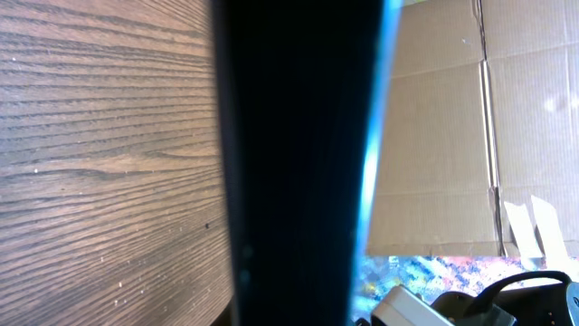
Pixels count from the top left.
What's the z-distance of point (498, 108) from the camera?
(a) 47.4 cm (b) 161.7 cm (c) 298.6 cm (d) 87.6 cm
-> d
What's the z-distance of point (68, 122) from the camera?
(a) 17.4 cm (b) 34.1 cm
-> a
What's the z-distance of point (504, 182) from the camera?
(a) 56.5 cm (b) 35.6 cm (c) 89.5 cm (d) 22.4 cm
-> c
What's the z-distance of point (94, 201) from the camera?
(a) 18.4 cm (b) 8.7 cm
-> a
